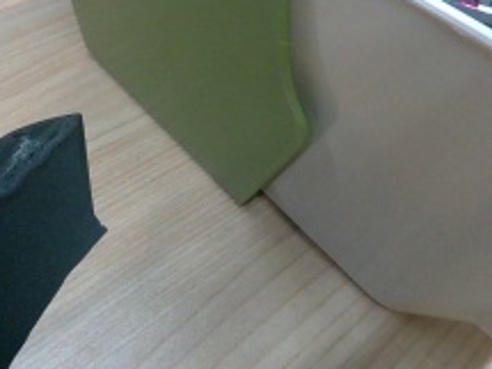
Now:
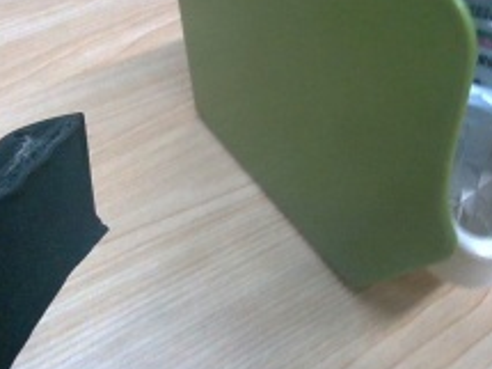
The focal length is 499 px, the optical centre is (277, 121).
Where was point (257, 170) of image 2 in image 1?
[146, 100]
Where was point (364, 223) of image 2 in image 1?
[237, 126]
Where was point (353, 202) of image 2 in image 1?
[224, 107]
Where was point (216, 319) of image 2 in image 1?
[108, 246]
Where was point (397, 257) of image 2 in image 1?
[268, 155]
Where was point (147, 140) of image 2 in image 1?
[34, 84]
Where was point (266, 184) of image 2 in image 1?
[157, 112]
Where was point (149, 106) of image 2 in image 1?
[36, 50]
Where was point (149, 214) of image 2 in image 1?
hidden
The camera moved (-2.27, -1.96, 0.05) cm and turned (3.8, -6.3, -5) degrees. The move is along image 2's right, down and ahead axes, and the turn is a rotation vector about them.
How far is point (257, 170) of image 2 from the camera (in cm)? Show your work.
Same point in image 1: (146, 100)
Lens distortion: small
Without the rotation = (146, 100) rotated by (-3.8, 6.3, 5) degrees = (204, 124)
Parallax in x = 204 − 257 = -53 px
Pixels from centre = 204 − 277 = -73 px
Depth = (focal length × move right − pixels from centre × move ahead) / parallax = (499 × (-2.27) − (-73) × 0.05) / (-53) = (-1132.73 − (-3.65)) / (-53) = -1129.08 / (-53) = 21.3 cm
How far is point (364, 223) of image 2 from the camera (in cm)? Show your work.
Same point in image 1: (237, 126)
Lens distortion: small
Without the rotation = (237, 126) rotated by (-3.8, 6.3, 5) degrees = (290, 158)
Parallax in x = 290 − 364 = -74 px
Pixels from centre = 290 − 277 = 13 px
Depth = (focal length × move right − pixels from centre × move ahead) / parallax = (499 × (-2.27) − 13 × 0.05) / (-74) = (-1132.73 − 0.65) / (-74) = -1133.38 / (-74) = 15.3 cm
